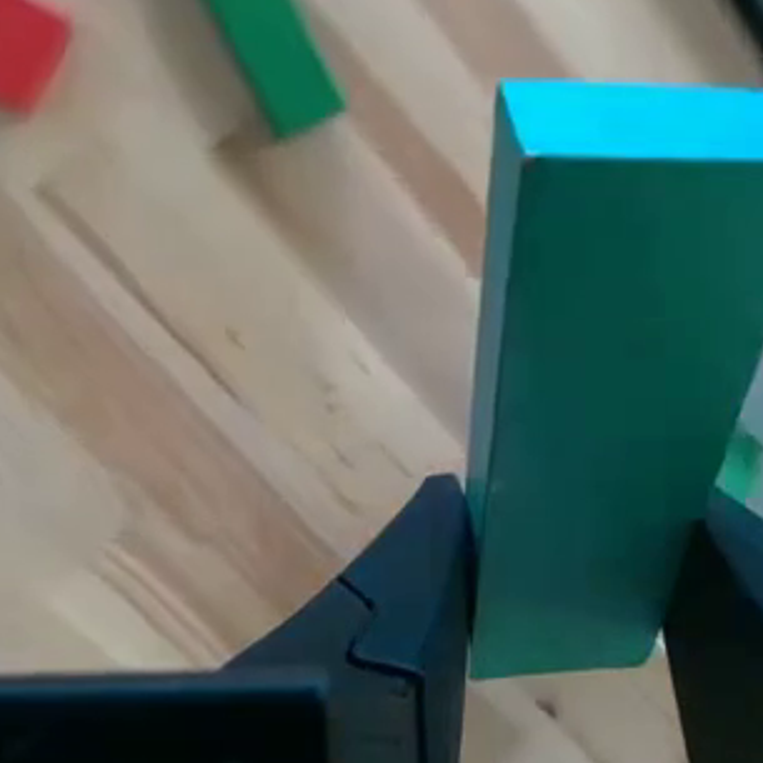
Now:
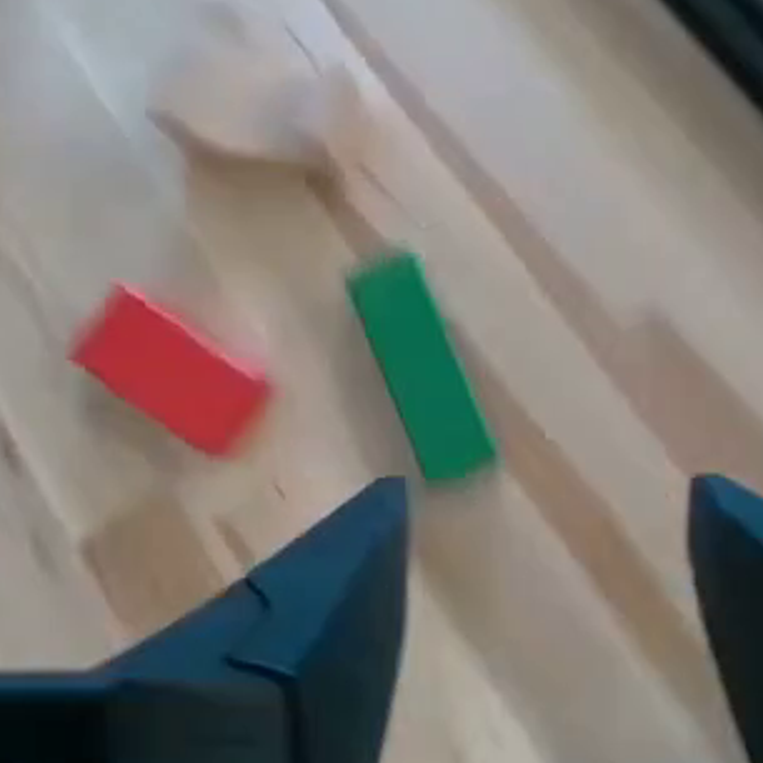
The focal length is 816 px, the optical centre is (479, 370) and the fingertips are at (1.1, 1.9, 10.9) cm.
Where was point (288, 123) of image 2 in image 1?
out of view
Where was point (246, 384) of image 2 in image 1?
[47, 22]
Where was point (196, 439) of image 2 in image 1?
out of view
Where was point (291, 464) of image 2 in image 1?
[109, 116]
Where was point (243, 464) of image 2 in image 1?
[51, 118]
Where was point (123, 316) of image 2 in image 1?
out of view
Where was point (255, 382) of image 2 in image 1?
[59, 20]
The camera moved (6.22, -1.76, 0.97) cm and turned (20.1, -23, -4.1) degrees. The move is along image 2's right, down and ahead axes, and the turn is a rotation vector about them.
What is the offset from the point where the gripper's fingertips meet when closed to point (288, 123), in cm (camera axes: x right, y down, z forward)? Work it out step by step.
In image 1: out of view, so can't triangulate
Depth by eye: about 28.8 cm
Right of the camera = (x - centre x) * depth / focal length = (288 - 479) * 28.8 / 816 = -6.7 cm
Down from the camera = (y - centre y) * depth / focal length = (123 - 370) * 28.8 / 816 = -8.7 cm
From the fingertips = (right, down, depth) - fingertips = (-6.7, -8.7, 28.8) - (1.1, 1.9, 10.9) = (-7.8, -10.6, 17.9) cm
Between the fingers? no
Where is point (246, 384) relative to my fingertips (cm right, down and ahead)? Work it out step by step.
In image 1: (47, 22)
Lens distortion: small
With the camera's turn undone = (47, 22) rotated by (-20.1, 23, 4.1) degrees = (440, 335)
Parallax in x = 440 - 246 = 194 px
Pixels from centre = 440 - 479 = -39 px
Depth = (focal length * move right - pixels from centre * move ahead) / parallax = (816 * 6.22 - (-39) * 0.97) / 194 = (5075.52 - (-37.83)) / 194 = 5113.35 / 194 = 26.4 cm
Right of the camera = (x - centre x) * depth / focal length = (246 - 479) * 26.4 / 816 = -7.5 cm
Down from the camera = (y - centre y) * depth / focal length = (384 - 370) * 26.4 / 816 = 0.5 cm
From the fingertips = (right, down, depth) - fingertips = (-7.5, 0.5, 26.4) - (1.1, 1.9, 10.9) = (-8.6, -1.4, 15.5) cm
Between the fingers? no
